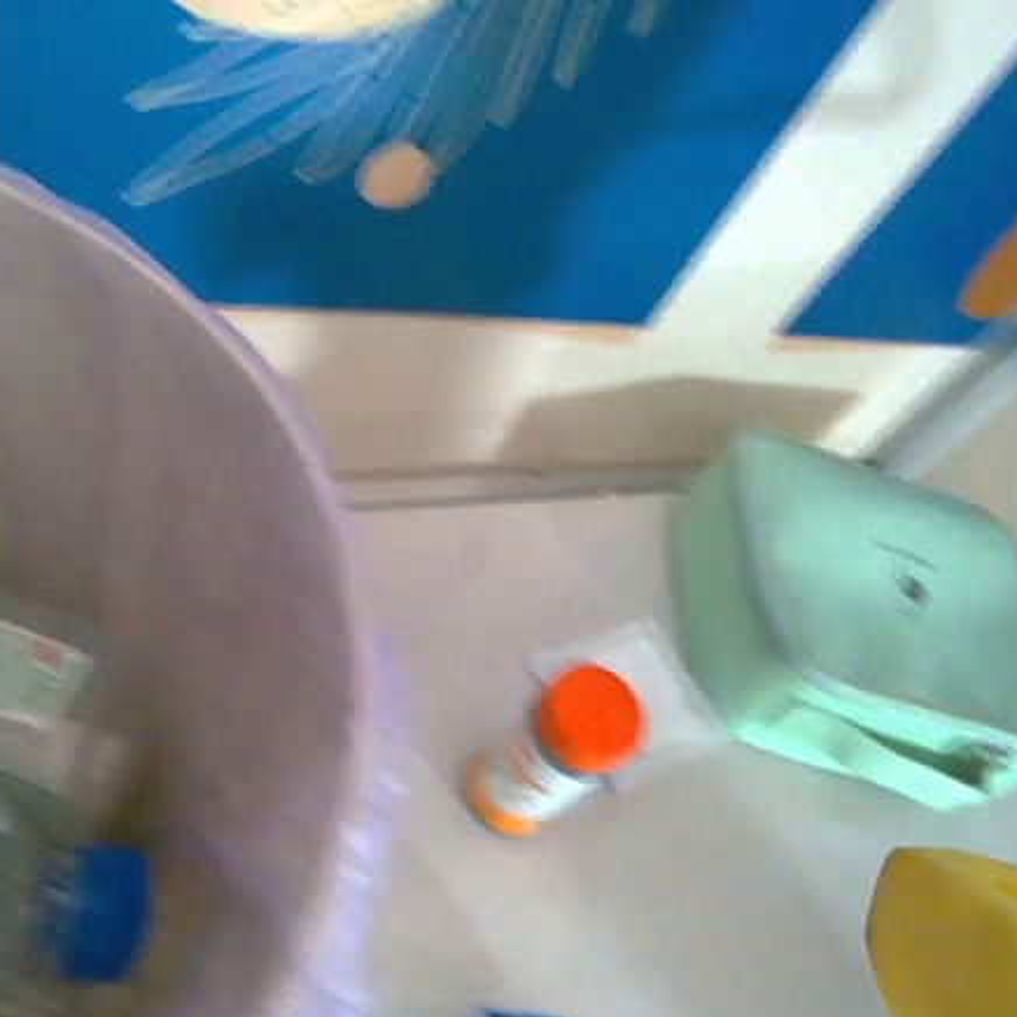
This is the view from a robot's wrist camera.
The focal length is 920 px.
(1) Teleop here, how wide is the orange-capped jar at x=586, y=728 so I can set the jaws in centimeters? Roughly is fine. Return JSON.
Solution: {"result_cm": 5}
(2) What distance separates the orange-capped jar at x=586, y=728 from the camera in centimeters? Roughly is fine. Return JSON.
Solution: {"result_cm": 43}
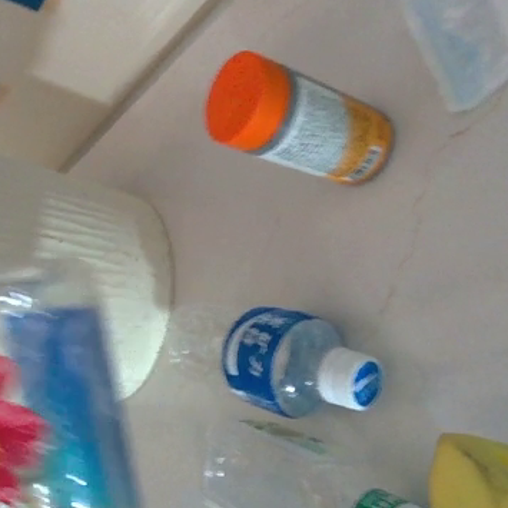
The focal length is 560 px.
(3) Teleop here, how wide is the blue-labelled bottle at x=285, y=358 so I can set the jaws in centimeters? Roughly is fine. Return JSON.
Solution: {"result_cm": 6}
(4) What distance separates the blue-labelled bottle at x=285, y=358 from the camera in centimeters? Roughly is fine. Return JSON.
Solution: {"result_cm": 32}
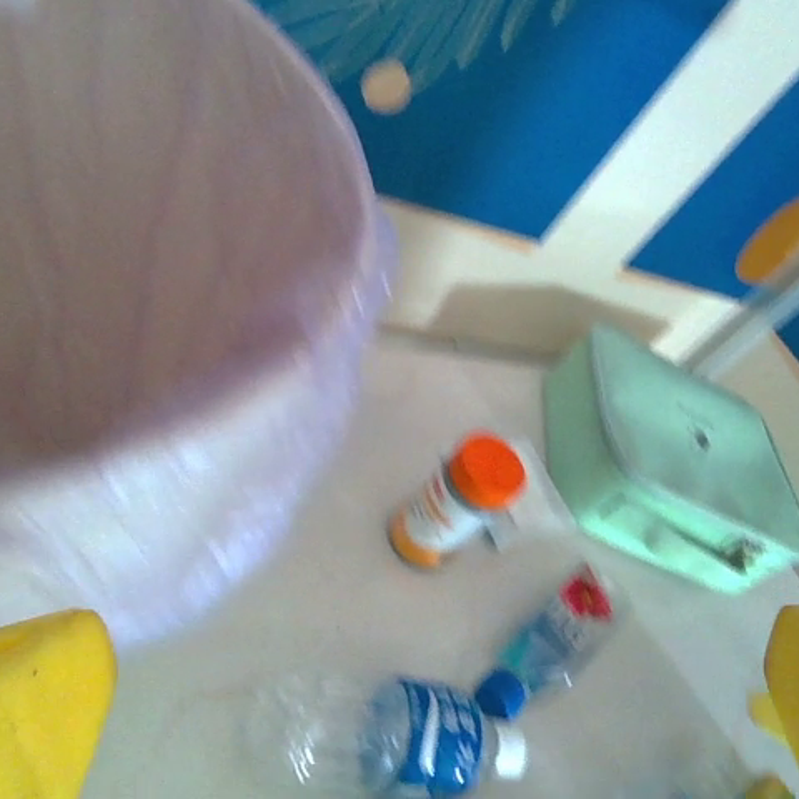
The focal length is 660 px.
(5) What distance separates the blue cap at x=501, y=691 from the camera in centimeters? Roughly is fine. Return JSON.
Solution: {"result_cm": 41}
